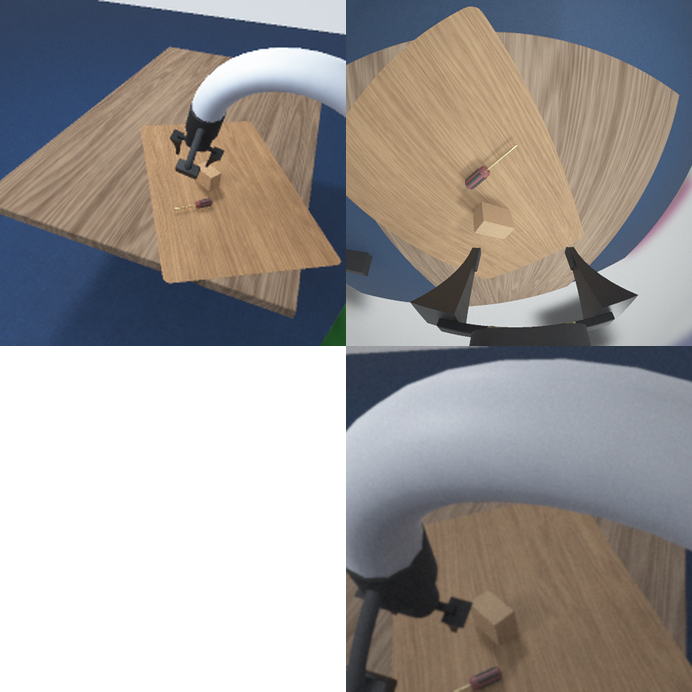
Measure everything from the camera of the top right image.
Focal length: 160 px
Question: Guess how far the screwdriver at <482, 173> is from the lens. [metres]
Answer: 0.248 metres

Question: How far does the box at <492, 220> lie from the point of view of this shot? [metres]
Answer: 0.278 metres

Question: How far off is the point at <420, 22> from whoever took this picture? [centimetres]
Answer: 44.9 centimetres

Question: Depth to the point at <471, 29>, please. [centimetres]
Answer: 14.3 centimetres

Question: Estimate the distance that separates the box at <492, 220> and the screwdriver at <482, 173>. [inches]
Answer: 3.6 inches

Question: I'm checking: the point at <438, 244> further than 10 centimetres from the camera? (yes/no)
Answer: yes

